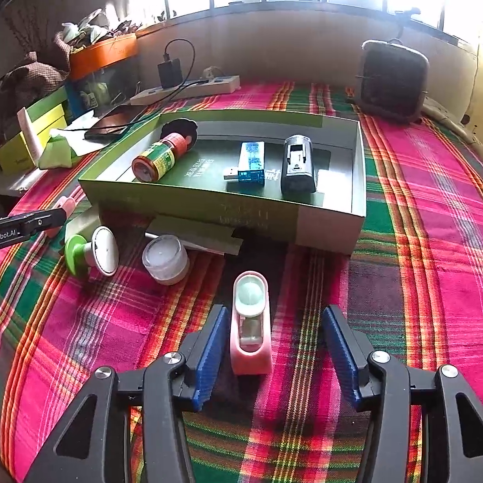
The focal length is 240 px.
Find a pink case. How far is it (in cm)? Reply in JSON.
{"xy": [245, 363], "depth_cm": 9.7}
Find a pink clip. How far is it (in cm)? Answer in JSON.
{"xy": [250, 340], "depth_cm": 10.0}
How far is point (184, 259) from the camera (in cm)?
13.9
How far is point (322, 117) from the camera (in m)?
0.22
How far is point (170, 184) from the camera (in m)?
0.20
